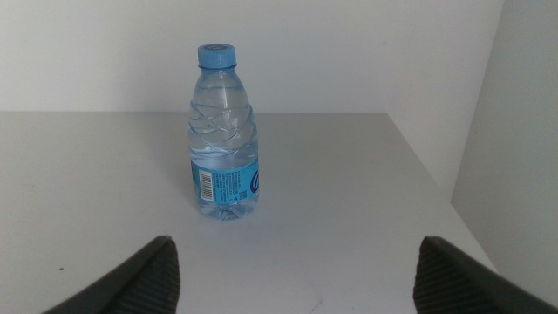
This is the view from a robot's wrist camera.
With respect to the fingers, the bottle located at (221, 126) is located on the left.
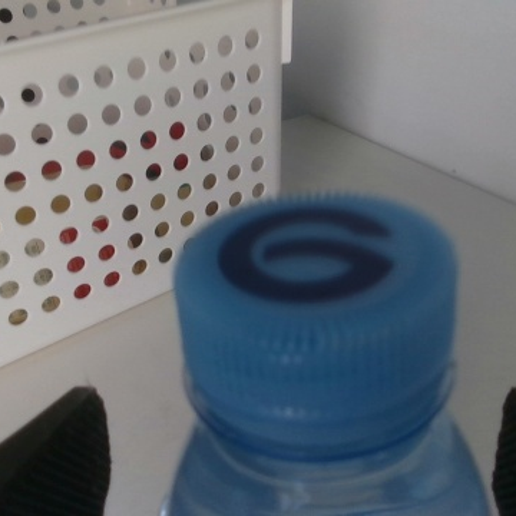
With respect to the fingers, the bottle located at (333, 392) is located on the right.
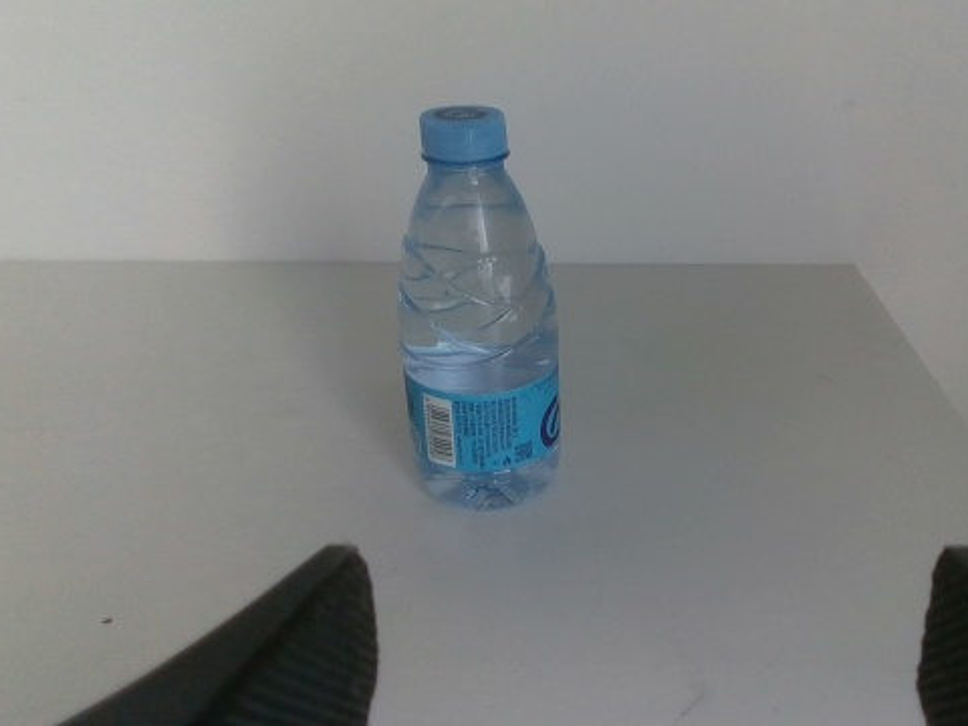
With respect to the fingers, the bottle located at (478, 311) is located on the left.
